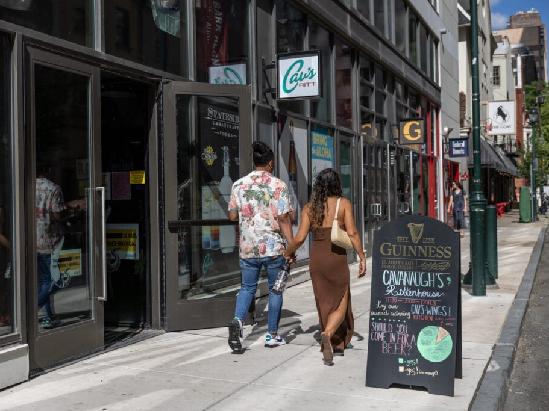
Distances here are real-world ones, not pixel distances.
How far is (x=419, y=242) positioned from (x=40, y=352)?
10.7ft

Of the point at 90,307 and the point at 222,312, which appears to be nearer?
the point at 90,307

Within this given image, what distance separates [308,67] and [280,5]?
163 cm

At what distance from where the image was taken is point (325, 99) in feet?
42.1

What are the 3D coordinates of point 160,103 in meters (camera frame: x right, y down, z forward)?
(-1.26, -1.12, 7.07)

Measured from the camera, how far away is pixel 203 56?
854 centimetres

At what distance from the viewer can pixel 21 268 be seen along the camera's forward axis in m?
5.15

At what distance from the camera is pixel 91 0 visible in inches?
244

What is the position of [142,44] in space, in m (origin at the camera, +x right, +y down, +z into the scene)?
(-1.44, -1.75, 6.99)

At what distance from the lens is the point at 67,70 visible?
5758 millimetres

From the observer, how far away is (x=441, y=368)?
15.9ft

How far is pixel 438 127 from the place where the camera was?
80.7 feet

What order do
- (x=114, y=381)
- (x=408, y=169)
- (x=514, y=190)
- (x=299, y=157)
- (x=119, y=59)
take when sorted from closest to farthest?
(x=114, y=381)
(x=119, y=59)
(x=299, y=157)
(x=408, y=169)
(x=514, y=190)

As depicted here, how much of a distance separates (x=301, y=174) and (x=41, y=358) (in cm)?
673

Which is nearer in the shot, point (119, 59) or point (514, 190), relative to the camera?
point (119, 59)

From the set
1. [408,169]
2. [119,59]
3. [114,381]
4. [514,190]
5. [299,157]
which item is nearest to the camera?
[114,381]

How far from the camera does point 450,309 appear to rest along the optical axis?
16.1ft

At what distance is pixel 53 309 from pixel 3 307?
67 centimetres

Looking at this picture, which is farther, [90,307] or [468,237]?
[468,237]

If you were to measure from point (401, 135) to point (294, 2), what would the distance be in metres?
7.28

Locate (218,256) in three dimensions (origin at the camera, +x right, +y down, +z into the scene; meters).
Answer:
(-0.68, 0.61, 7.73)

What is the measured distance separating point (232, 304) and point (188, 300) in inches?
22.0

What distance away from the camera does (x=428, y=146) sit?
22868mm
